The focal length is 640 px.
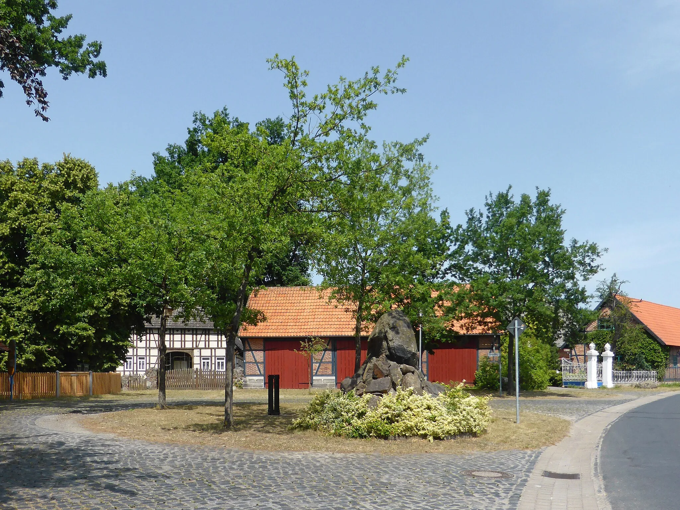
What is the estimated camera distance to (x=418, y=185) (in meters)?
28.4

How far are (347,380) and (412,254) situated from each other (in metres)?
9.00

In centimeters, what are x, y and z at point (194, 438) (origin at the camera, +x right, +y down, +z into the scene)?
(-318, 400, 1396)

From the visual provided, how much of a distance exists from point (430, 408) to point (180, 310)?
2971 centimetres

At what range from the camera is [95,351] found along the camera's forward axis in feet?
105

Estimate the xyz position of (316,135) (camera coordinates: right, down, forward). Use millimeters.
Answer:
(-538, -2785, 14969)

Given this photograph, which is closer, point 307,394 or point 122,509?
point 122,509

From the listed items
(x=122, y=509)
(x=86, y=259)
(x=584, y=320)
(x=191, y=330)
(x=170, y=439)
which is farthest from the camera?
(x=191, y=330)

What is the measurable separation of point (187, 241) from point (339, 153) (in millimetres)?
8005

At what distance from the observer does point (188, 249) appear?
21406 mm

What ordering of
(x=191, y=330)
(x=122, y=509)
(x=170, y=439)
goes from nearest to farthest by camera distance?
1. (x=122, y=509)
2. (x=170, y=439)
3. (x=191, y=330)

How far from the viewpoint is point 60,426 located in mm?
16500

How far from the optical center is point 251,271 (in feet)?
59.8

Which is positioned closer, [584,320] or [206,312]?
[206,312]

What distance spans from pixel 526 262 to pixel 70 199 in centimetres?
2180

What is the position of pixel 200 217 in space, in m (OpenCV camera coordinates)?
(-3.74, -1.00, 17.17)

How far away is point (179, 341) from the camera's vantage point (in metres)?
42.0

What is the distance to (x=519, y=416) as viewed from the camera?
765 inches

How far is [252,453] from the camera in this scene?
39.8 ft

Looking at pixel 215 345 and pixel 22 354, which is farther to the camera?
pixel 215 345

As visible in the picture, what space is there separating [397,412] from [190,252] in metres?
10.2

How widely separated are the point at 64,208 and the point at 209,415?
40.7 feet

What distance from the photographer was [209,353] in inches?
1661
